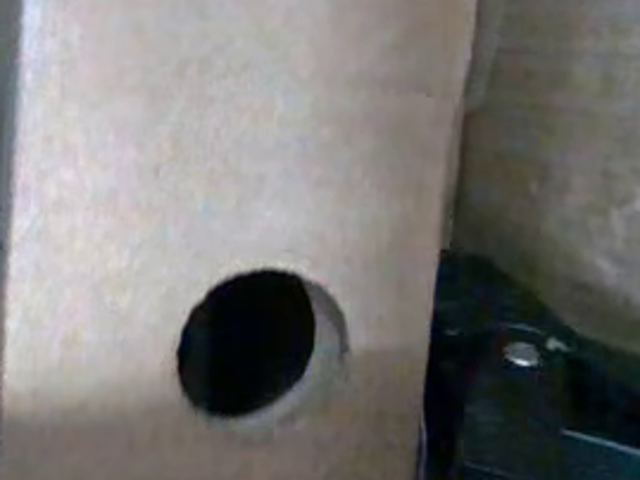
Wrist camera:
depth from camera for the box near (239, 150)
Approx. 117 millimeters

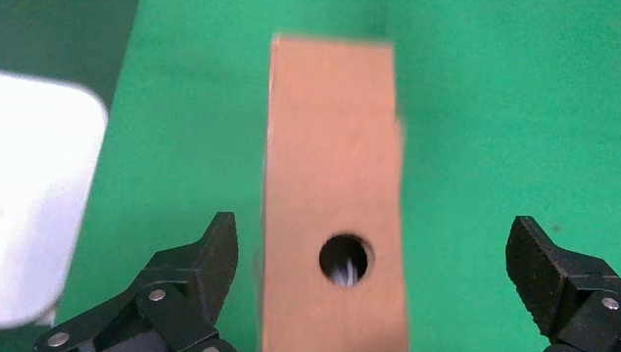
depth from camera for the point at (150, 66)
Approx. 451 millimeters

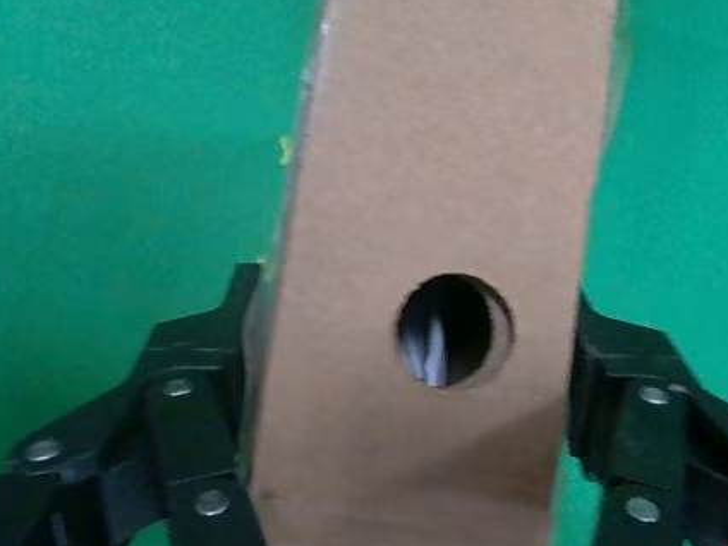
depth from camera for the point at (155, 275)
Approx. 358 millimeters

